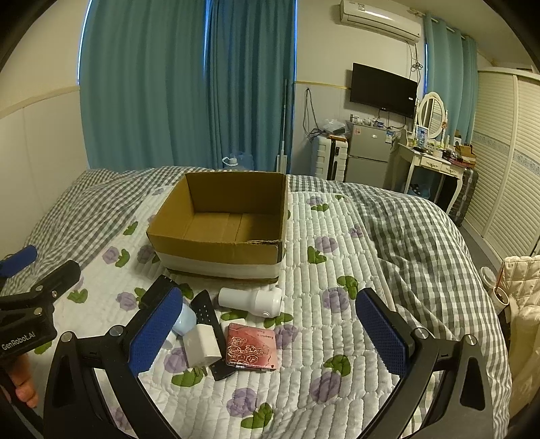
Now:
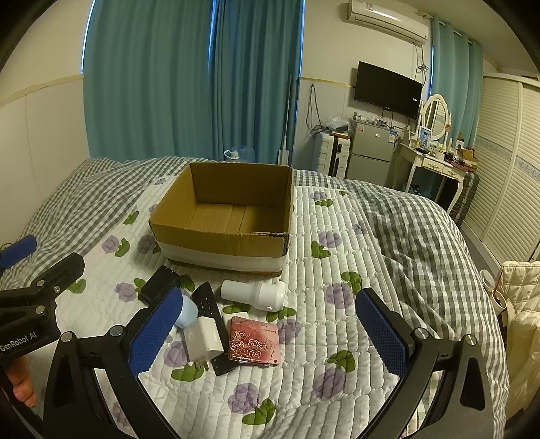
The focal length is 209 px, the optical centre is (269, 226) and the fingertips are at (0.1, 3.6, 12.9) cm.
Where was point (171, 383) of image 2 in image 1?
[171, 389]
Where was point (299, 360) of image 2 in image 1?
[296, 365]
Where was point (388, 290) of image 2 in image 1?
[384, 294]
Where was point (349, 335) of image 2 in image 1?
[345, 339]
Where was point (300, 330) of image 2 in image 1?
[297, 335]
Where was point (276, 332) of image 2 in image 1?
[273, 338]
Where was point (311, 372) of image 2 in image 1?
[307, 376]
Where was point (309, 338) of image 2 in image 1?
[306, 343]
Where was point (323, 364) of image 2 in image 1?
[320, 368]
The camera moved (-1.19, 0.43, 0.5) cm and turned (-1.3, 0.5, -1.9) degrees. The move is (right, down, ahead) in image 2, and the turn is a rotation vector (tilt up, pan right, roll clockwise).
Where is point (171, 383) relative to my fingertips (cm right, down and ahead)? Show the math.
Match in image 1: (171, 389)
Lens distortion: too large to triangulate
Depth by eye: about 19.0 cm
Right of the camera: about -12.7 cm
Down from the camera: about 20.3 cm
From the fingertips = (right, down, depth) - fingertips = (-12.7, 20.3, 19.0) - (0.1, 3.6, 12.9) = (-12.8, 16.7, 6.1) cm
Would closing now pinch that exact spot? no
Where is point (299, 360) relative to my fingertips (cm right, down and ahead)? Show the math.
Match in image 1: (296, 365)
Lens distortion: too large to triangulate
Depth by eye: about 23.2 cm
Right of the camera: about 4.0 cm
Down from the camera: about 17.6 cm
From the fingertips = (right, down, depth) - fingertips = (4.0, 17.6, 23.2) - (0.1, 3.6, 12.9) = (3.9, 14.0, 10.3) cm
Would closing now pinch that exact spot? no
